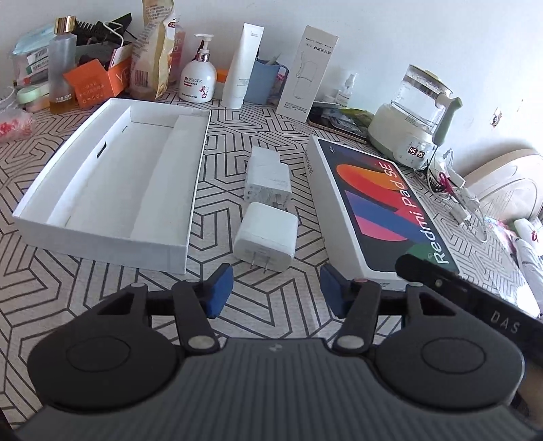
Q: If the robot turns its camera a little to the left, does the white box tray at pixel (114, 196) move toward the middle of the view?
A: yes
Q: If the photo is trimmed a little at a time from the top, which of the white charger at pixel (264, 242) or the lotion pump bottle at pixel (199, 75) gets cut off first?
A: the lotion pump bottle
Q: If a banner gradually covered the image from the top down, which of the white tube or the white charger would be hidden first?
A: the white tube
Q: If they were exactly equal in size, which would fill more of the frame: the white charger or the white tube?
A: the white charger
